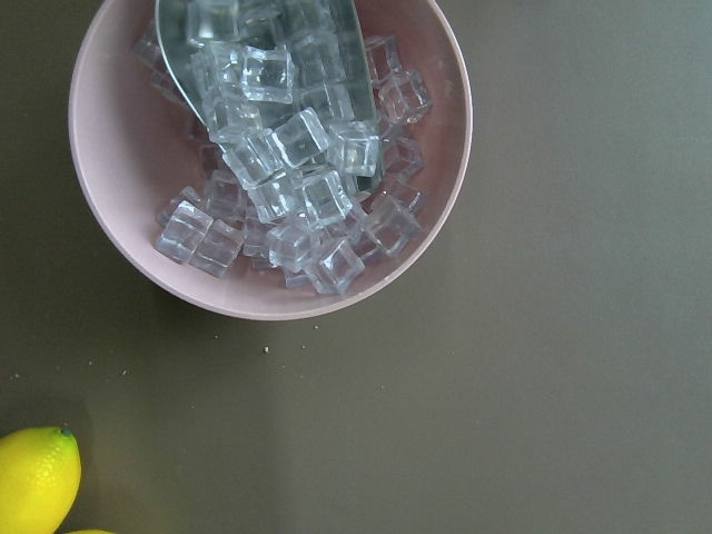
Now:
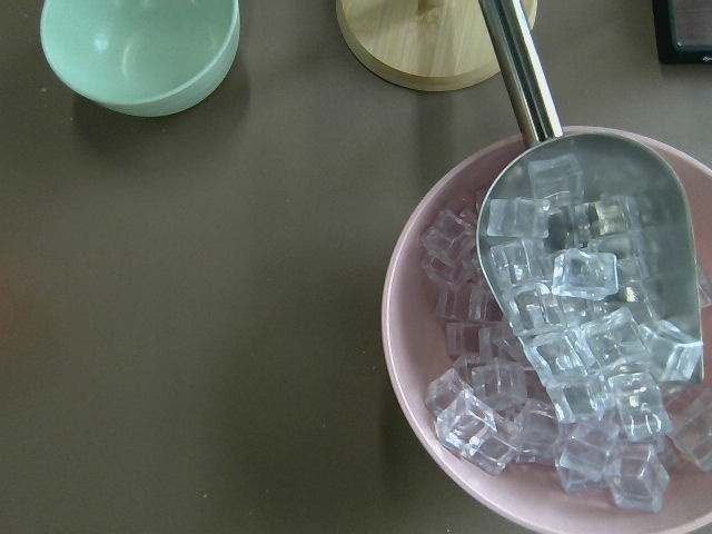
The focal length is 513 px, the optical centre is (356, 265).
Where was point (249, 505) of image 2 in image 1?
[34, 329]
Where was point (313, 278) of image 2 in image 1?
hidden
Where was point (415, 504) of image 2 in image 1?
[187, 317]
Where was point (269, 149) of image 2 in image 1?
out of view
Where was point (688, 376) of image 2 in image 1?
[372, 172]
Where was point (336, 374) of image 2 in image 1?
hidden
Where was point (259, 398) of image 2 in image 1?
[32, 233]
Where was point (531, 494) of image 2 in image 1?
[250, 290]
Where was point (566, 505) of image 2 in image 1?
[278, 296]
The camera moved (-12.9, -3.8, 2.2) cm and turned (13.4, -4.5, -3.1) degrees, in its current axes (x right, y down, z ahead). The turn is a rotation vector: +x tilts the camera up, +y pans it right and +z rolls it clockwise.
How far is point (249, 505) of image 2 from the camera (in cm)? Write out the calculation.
In image 1: (34, 329)
Lens distortion: small
With the camera's turn undone = (34, 329) rotated by (-13.4, 4.5, 3.1) degrees = (66, 434)
Shift in x = 66 - 249 = -183 px
Pixels from centre = 66 - 356 = -290 px
Depth = (focal length * move right - pixels from centre * move ahead) / shift = (513 * (-12.9) - (-290) * 2.2) / (-183) = (-6617.7 - (-638)) / (-183) = -5979.7 / (-183) = 32.7 cm
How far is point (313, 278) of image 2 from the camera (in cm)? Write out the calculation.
In image 1: hidden, so can't triangulate
Estimated depth ~ 35.2 cm
